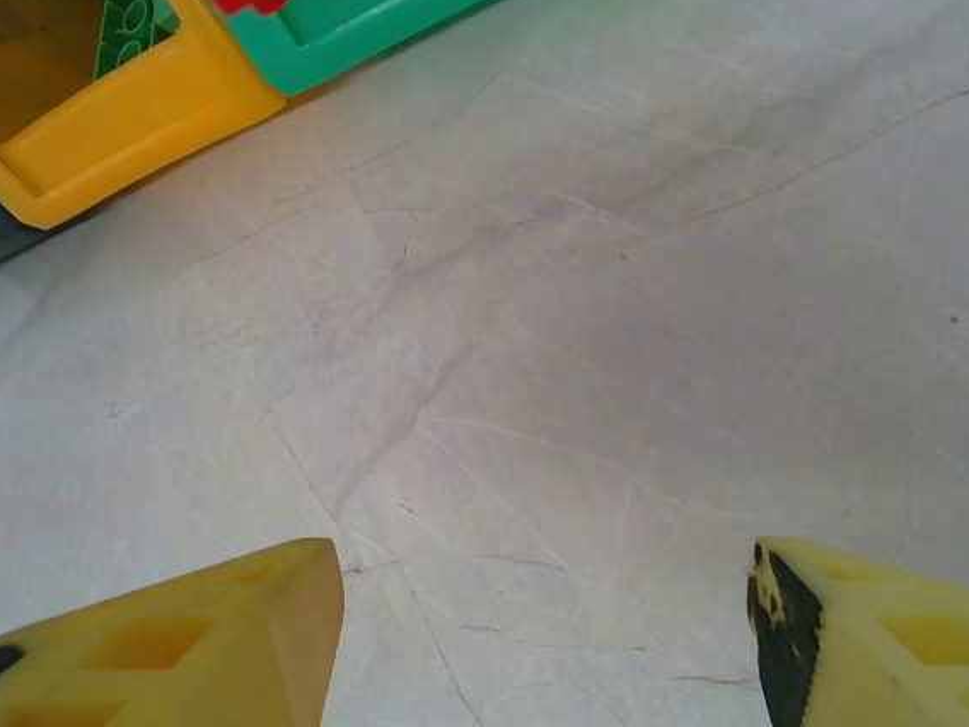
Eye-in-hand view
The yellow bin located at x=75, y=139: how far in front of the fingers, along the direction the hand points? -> 14.1 cm
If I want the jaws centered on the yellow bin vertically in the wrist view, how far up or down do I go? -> up 3.2 cm
